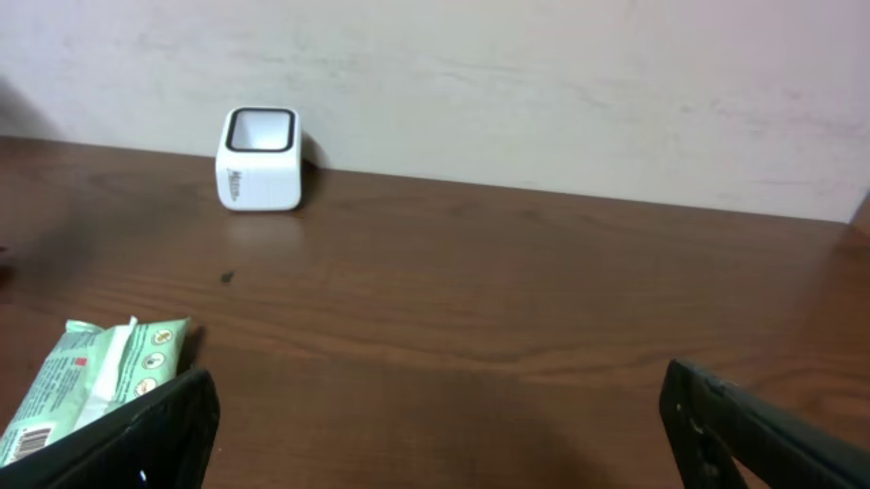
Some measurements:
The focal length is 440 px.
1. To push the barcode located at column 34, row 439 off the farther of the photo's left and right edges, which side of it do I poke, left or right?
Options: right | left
left
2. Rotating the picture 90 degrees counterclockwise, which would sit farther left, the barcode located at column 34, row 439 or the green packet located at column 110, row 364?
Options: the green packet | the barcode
the green packet
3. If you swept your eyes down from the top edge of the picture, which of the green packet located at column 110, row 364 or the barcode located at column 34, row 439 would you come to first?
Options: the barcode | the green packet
the green packet
